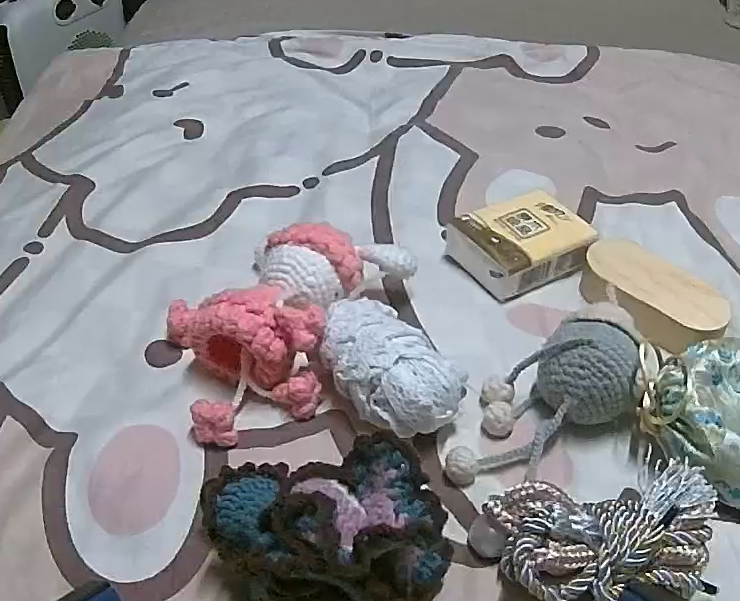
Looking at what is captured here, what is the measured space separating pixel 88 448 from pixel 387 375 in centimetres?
14.4

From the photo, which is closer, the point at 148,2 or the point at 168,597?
the point at 168,597

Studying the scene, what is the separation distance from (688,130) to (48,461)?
516 millimetres

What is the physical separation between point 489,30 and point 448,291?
431 mm

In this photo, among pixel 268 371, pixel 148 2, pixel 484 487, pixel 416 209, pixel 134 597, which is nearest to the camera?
pixel 134 597

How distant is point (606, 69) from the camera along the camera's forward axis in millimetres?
625

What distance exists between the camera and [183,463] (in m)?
0.321

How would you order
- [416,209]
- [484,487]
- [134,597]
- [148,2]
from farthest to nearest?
[148,2]
[416,209]
[484,487]
[134,597]

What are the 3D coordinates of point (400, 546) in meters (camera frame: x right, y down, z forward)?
(0.010, 0.077, 0.224)

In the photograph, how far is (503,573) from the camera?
0.265 meters

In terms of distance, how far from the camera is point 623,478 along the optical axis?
31.7 centimetres

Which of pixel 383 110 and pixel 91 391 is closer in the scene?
pixel 91 391

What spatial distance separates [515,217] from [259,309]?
0.170 metres

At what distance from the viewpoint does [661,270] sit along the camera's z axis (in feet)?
1.319

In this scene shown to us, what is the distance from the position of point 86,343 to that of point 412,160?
258mm

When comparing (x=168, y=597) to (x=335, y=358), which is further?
(x=335, y=358)

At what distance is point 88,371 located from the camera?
1.203 feet

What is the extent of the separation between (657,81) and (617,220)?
22.6 centimetres

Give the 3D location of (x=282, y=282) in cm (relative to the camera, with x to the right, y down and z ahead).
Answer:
(-4.4, -1.0, 37.2)

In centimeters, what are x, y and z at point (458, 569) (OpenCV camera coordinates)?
(3.6, 10.6, 27.9)

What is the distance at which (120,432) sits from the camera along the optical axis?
332 millimetres

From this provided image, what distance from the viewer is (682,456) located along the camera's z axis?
0.990 feet

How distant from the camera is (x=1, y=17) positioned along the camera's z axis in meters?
0.975
